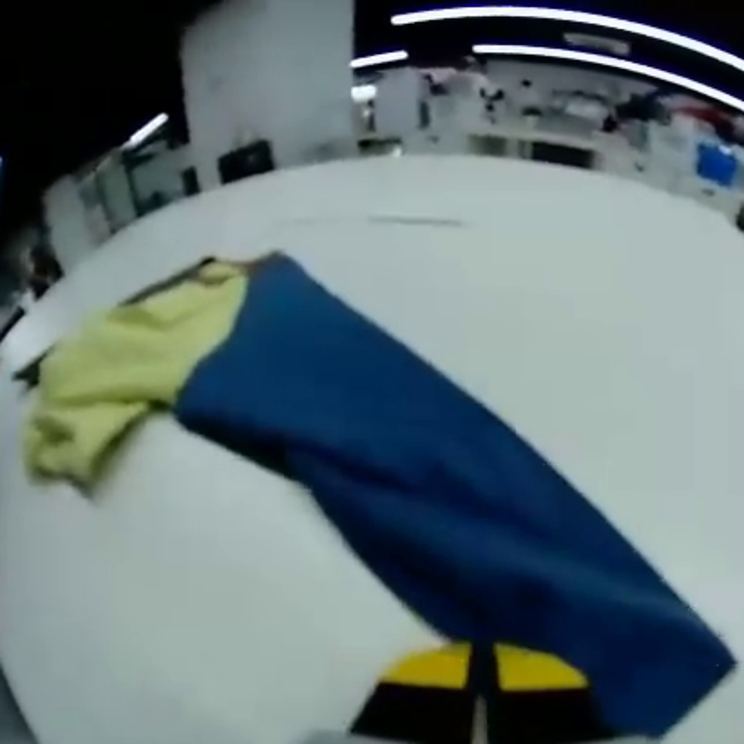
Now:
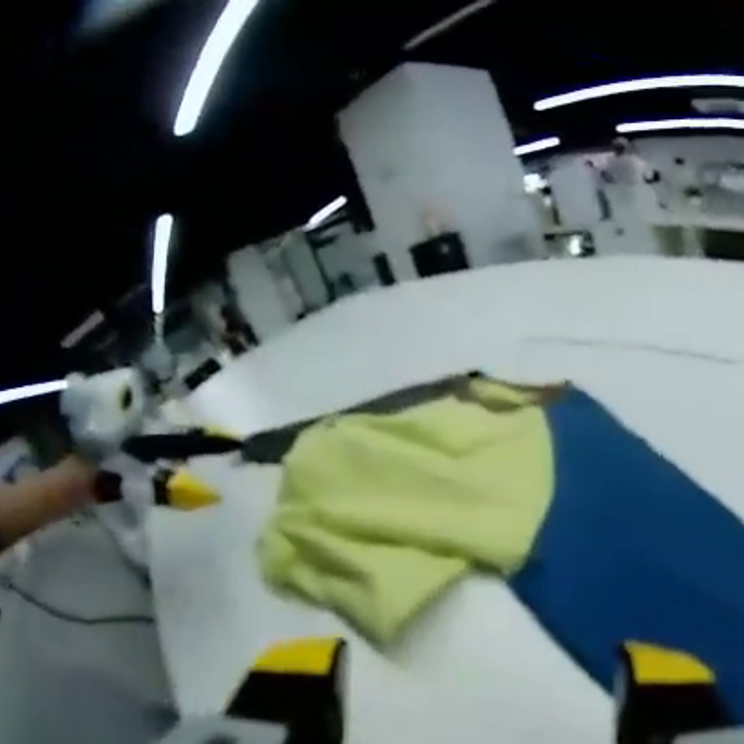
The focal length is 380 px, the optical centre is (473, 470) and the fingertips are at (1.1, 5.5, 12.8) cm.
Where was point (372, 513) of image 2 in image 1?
[88, 384]
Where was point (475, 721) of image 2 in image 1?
[135, 532]
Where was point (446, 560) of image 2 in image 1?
[130, 405]
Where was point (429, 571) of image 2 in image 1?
[115, 416]
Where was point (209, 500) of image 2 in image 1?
out of view
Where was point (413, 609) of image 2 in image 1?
[100, 447]
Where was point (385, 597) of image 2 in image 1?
[81, 443]
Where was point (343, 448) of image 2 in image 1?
[82, 340]
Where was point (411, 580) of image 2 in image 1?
[101, 425]
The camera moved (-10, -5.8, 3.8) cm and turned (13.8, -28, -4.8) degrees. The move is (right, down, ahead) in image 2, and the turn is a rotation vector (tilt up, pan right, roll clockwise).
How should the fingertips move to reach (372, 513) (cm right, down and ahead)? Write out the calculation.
Match in image 1: (88, 384)
Lens distortion: too large to triangulate
Depth ≈ 26.1 cm
Right of the camera ≈ -7.2 cm
Down from the camera ≈ 3.0 cm
From the fingertips = (right, down, depth) − fingertips = (-7.2, 3.0, 26.1) − (1.1, 5.5, 12.8) = (-8.3, -2.5, 13.3) cm
Would the fingertips close on that exact spot? no
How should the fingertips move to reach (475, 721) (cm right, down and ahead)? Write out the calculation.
Match in image 1: (135, 532)
Lens distortion: too large to triangulate
Depth ≈ 15.2 cm
Right of the camera ≈ 0.1 cm
Down from the camera ≈ 11.9 cm
From the fingertips = (right, down, depth) − fingertips = (0.1, 11.9, 15.2) − (1.1, 5.5, 12.8) = (-1.0, 6.4, 2.4) cm
Would the fingertips close on that exact spot? no
